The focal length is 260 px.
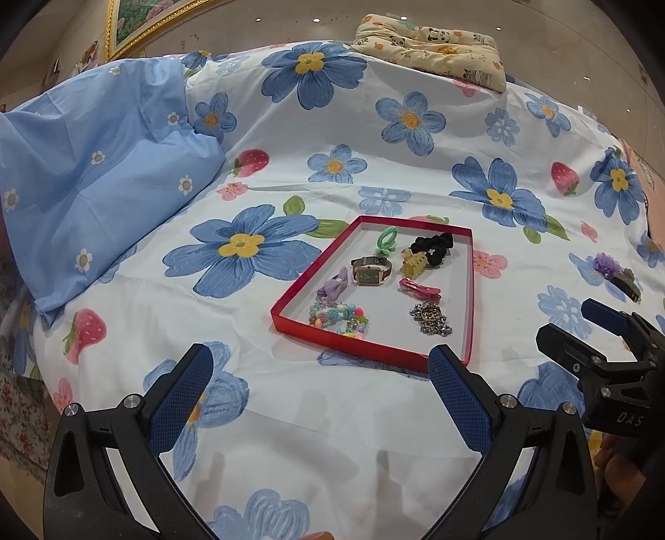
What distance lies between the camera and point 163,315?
0.929ft

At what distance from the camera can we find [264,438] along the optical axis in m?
0.150

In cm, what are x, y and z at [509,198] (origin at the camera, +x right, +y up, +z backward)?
(48.0, 18.9, -50.0)

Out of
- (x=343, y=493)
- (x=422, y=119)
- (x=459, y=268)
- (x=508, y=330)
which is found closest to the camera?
(x=343, y=493)

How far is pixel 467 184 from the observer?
0.539 m

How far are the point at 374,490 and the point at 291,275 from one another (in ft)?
0.940

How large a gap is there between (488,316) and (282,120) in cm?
63.9

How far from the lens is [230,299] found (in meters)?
0.318

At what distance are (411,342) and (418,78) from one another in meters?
0.623

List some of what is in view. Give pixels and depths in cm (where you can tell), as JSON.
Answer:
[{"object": "shallow red tray", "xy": [288, 297], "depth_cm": 30.7}, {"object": "bed", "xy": [374, 436], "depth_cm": 14.7}, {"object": "cream panda-print pillow", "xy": [437, 46]}, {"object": "blue folded quilt", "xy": [104, 166]}]

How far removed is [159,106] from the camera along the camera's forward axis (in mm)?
560

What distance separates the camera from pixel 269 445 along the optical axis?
14.7cm

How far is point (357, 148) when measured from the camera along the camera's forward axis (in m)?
0.588

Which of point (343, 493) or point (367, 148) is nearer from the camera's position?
point (343, 493)

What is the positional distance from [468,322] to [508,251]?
0.220 m

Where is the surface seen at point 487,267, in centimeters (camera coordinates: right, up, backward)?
(25.9, 0.9, -33.6)

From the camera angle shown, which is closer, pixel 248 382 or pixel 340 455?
pixel 340 455

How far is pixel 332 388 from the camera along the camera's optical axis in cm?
18.2
